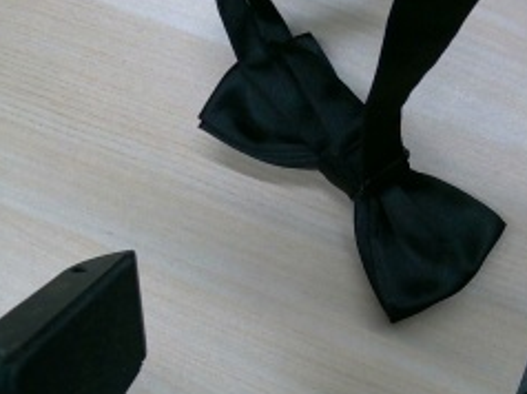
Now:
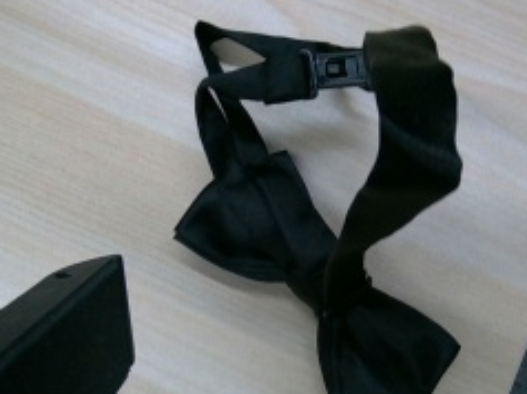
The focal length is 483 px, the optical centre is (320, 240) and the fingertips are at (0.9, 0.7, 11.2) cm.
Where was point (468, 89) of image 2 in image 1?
out of view
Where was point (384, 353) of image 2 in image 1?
[425, 232]
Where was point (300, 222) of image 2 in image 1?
[329, 98]
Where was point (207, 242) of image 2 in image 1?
[233, 127]
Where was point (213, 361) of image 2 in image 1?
[248, 257]
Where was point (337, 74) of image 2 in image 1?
out of view
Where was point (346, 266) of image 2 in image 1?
[379, 136]
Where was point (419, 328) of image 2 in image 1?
[461, 208]
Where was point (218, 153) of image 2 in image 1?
[239, 31]
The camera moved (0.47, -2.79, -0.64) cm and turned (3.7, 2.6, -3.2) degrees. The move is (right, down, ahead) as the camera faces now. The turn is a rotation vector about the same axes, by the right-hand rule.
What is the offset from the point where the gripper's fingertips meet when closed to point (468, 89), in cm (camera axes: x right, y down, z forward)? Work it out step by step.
Match in image 1: out of view, so can't triangulate
Depth by eye ≈ 18.3 cm
Right of the camera = (x - centre x) · depth / focal length = (468 - 320) · 18.3 / 483 = 5.6 cm
Down from the camera = (y - centre y) · depth / focal length = (89 - 240) · 18.3 / 483 = -5.7 cm
From the fingertips = (right, down, depth) - fingertips = (5.6, -5.7, 18.3) - (0.9, 0.7, 11.2) = (4.7, -6.4, 7.1) cm
Would the fingertips close on that exact spot? no
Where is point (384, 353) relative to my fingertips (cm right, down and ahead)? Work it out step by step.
Match in image 1: (425, 232)
Lens distortion: small
With the camera's turn undone = (425, 232) rotated by (-3.7, -2.6, 3.2) degrees = (402, 268)
Disparity in y = 268 - 353 = -85 px
Pixels from centre = 268 - 240 = 28 px
Depth = (focal length · move down - pixels from centre · move ahead) / disparity = (483 · (-2.79) - 28 · (-0.64)) / (-85) = (-1347.57 - (-17.92)) / (-85) = -1329.65 / (-85) = 15.6 cm
Right of the camera = (x - centre x) · depth / focal length = (384 - 320) · 15.6 / 483 = 2.1 cm
Down from the camera = (y - centre y) · depth / focal length = (353 - 240) · 15.6 / 483 = 3.6 cm
From the fingertips = (right, down, depth) - fingertips = (2.1, 3.6, 15.6) - (0.9, 0.7, 11.2) = (1.2, 2.9, 4.4) cm
Would the fingertips close on that exact spot? no
